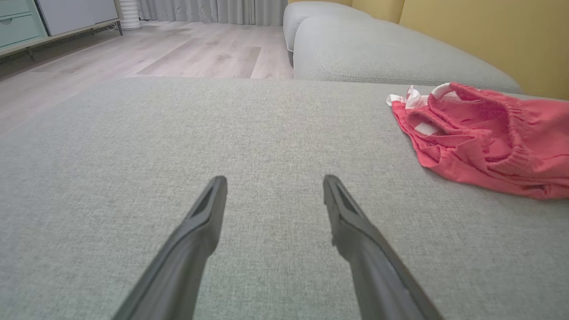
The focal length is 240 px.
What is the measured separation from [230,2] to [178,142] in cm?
360.4

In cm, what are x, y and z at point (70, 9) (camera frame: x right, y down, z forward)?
(-161.8, -114.7, 170.5)

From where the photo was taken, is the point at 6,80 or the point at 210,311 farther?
the point at 6,80

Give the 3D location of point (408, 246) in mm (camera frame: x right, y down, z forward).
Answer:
(81, 57, 160)

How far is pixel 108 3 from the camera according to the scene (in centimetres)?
211.8

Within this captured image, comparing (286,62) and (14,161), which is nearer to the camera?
(14,161)

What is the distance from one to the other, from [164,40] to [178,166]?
2561 millimetres

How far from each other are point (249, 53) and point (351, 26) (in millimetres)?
1201

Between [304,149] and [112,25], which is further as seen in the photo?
[112,25]

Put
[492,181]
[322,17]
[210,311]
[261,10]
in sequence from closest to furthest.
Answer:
[210,311], [492,181], [322,17], [261,10]

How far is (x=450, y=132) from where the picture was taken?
0.706ft

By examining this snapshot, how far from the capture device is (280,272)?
0.472 ft

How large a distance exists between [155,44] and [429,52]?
225.0 cm

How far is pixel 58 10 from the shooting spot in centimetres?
159.8

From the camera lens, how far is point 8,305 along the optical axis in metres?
0.118

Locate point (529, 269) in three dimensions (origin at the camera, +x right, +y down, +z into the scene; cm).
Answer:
(15.7, 7.0, 15.3)

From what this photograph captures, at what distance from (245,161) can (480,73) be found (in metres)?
0.709

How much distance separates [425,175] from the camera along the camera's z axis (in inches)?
8.30

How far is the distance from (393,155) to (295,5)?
2.265 m

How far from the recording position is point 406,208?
0.183 meters

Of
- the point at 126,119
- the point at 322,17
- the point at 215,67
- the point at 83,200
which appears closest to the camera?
the point at 83,200

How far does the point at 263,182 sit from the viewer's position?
0.643ft

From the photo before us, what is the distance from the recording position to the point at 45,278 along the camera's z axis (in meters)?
0.131
